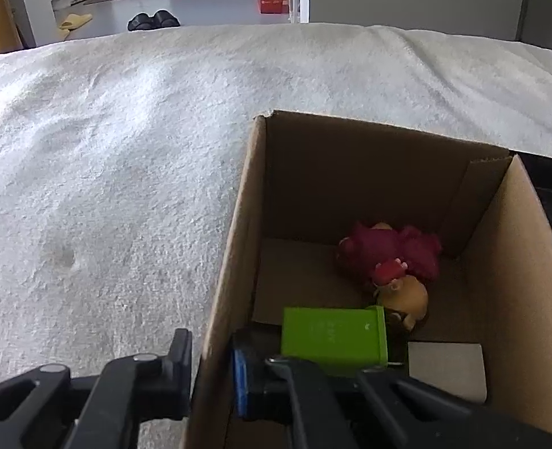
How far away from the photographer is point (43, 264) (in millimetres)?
261

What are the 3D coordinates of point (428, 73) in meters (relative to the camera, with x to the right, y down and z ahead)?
(0.203, -0.194, 0.503)

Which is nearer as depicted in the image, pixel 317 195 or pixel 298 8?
pixel 317 195

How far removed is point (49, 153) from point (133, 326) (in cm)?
23.6

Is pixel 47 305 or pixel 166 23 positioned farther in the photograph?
pixel 166 23

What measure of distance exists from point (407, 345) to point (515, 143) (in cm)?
30.3

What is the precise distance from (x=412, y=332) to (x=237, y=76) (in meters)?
0.37

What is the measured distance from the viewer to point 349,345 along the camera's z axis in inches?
6.76

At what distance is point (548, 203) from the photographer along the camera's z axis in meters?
0.32

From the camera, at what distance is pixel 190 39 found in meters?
0.58

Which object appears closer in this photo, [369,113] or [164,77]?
[369,113]

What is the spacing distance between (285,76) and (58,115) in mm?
271

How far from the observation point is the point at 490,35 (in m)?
1.42

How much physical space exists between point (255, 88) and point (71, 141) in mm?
210

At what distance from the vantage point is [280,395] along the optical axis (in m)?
0.09

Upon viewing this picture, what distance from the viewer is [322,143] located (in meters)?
0.22

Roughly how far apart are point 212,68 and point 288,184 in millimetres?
330

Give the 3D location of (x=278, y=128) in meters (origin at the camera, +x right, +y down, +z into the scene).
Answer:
(0.002, -0.049, 0.215)

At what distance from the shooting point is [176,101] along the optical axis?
444mm

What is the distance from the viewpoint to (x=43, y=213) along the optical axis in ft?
0.98

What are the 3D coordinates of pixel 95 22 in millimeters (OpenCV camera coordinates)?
(-976, -1157, 2041)

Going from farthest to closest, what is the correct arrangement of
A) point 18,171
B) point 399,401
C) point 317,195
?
point 18,171 → point 317,195 → point 399,401

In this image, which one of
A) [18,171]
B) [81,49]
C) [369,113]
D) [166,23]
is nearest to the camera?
[18,171]
